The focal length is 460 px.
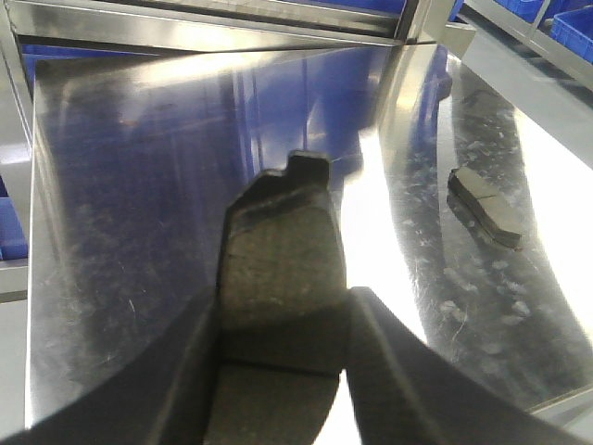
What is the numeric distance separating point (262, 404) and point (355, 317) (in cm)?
3.2

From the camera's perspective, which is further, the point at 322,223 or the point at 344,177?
the point at 344,177

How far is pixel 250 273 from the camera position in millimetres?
109

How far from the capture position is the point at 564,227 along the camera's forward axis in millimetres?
478

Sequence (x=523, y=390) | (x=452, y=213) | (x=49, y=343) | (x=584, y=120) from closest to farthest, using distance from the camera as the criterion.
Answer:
(x=49, y=343), (x=523, y=390), (x=452, y=213), (x=584, y=120)

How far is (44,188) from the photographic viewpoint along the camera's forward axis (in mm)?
420

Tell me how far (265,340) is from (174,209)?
1.070 feet

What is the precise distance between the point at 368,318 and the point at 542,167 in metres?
0.541

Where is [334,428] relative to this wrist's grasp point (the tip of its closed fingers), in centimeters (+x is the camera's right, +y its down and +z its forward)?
(3.4, 12.0, 18.5)

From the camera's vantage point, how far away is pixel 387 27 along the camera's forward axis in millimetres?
768

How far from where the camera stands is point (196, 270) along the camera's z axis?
0.375 m

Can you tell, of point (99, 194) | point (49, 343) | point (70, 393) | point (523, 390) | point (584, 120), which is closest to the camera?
point (70, 393)

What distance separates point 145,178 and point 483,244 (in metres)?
0.334

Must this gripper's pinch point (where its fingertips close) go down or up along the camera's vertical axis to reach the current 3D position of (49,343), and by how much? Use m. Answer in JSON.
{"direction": "down", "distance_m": 0.066}

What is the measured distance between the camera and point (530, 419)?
6.5 cm

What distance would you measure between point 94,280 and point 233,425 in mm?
279

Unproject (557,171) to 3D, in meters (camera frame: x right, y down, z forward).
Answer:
(0.326, -0.037, 0.548)

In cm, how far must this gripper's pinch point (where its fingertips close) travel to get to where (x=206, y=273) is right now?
26.3

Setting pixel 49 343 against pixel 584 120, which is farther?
pixel 584 120

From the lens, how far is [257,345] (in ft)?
0.363

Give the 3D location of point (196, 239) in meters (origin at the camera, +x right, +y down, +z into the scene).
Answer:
(-0.076, 0.032, 0.398)

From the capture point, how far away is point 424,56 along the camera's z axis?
2.398ft

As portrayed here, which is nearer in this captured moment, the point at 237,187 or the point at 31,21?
the point at 237,187

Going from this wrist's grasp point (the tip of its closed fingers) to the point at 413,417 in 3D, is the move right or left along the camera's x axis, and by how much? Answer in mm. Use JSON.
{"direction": "right", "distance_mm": 20}

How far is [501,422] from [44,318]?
337 mm

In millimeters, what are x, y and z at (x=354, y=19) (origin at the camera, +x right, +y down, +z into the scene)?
(114, -296, 744)

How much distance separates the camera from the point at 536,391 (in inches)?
13.45
